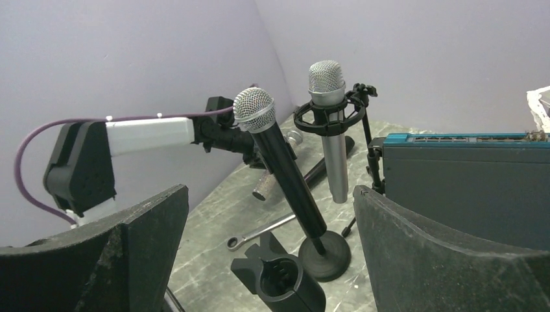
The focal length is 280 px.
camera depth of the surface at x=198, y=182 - 87.0 cm
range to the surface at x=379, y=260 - 10.9 cm
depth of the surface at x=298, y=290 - 20.9 cm
